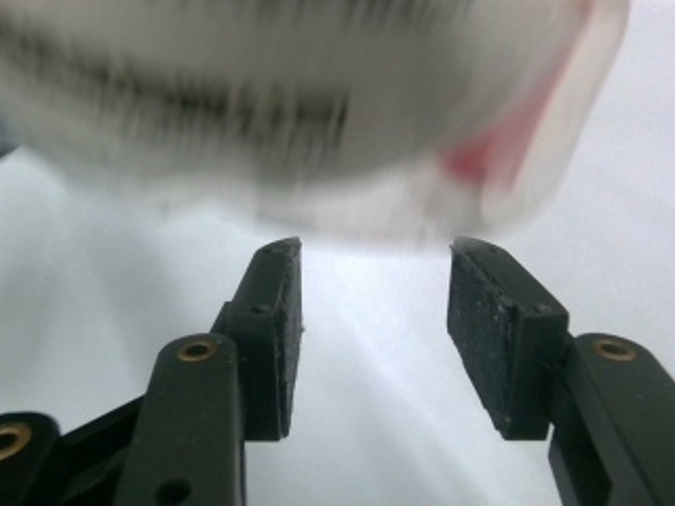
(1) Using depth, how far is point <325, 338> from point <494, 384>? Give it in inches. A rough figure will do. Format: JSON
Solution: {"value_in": 4}
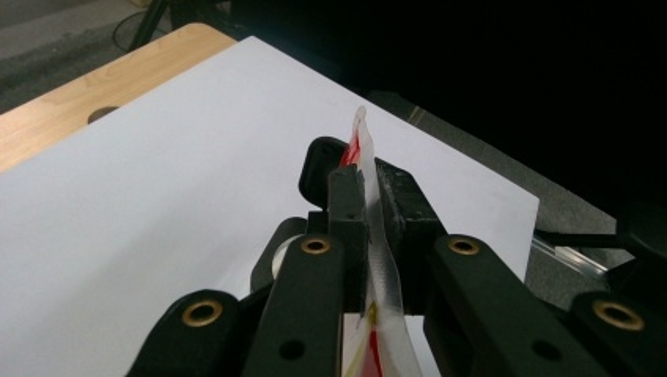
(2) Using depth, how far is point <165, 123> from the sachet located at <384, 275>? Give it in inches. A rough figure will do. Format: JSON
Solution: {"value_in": 16}
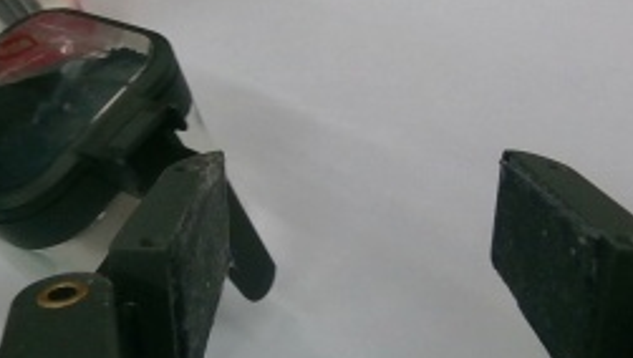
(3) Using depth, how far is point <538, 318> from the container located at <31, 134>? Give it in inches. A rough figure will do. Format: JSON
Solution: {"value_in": 5}
